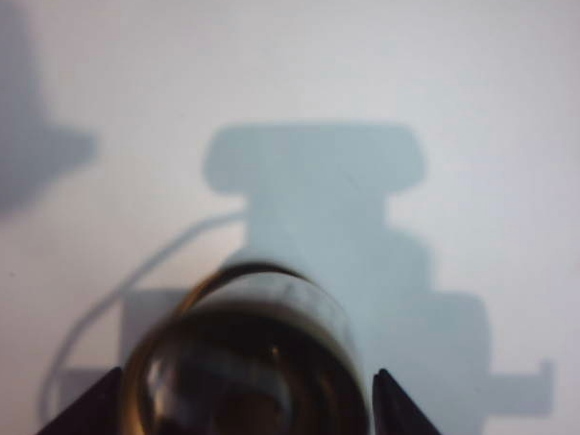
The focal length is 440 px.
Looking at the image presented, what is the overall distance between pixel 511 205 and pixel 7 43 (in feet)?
0.677

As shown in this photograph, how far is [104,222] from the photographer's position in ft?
0.556

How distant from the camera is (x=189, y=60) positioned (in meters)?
0.172

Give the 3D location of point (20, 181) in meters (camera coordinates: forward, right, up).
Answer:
(0.172, -0.105, 0.014)

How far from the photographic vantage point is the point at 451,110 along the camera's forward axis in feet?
0.543

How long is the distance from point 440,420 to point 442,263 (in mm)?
56

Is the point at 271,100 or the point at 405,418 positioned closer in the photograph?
the point at 405,418

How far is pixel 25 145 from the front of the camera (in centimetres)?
17.3

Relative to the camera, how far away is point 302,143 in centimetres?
16.7

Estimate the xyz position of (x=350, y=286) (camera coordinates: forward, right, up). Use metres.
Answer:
(0.163, 0.022, -0.026)

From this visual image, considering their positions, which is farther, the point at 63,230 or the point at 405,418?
the point at 63,230

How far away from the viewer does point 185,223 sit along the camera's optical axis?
168 millimetres

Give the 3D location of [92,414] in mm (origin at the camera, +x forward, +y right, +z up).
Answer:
(82, -37, -37)

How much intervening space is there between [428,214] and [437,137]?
0.029 metres

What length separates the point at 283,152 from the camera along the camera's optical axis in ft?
0.550

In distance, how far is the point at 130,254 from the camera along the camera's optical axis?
16.8 centimetres

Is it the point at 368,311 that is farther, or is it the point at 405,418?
the point at 368,311

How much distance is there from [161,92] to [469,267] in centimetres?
13.5

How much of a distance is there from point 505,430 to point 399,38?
0.150 metres

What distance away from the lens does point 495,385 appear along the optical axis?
0.159 m

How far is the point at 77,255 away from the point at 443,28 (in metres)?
0.165
